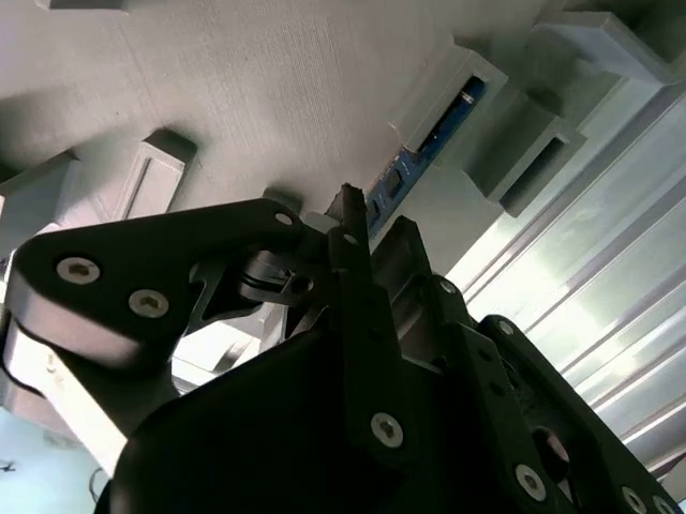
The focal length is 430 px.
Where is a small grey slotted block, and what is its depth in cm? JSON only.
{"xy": [165, 154], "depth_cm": 15.5}
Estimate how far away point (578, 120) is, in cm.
16.2
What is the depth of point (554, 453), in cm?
9.4
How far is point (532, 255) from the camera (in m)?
0.197
